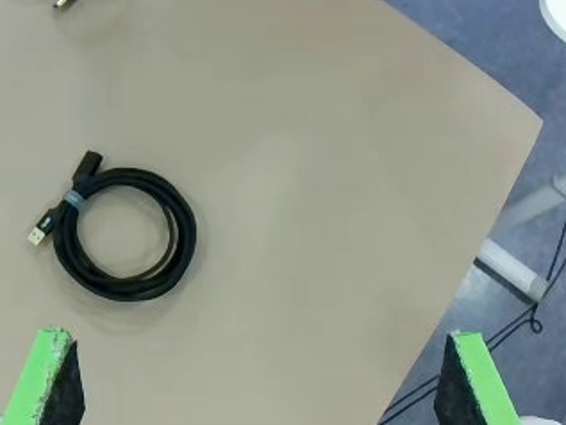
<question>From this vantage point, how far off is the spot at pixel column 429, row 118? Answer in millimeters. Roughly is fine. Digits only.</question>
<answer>645</answer>
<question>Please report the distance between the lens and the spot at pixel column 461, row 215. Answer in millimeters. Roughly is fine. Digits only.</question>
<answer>624</answer>
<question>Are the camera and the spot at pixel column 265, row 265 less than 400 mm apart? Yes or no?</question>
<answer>No.</answer>
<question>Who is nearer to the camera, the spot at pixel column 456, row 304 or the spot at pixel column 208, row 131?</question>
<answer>spot at pixel column 208, row 131</answer>
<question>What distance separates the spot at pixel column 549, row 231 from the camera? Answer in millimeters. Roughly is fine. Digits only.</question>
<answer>1651</answer>
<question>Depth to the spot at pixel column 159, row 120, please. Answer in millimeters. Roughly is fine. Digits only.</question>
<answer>592</answer>
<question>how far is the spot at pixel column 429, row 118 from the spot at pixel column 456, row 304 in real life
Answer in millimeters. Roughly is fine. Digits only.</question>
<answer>1000</answer>
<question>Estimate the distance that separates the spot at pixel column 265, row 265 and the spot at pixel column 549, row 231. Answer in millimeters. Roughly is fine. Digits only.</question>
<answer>1303</answer>
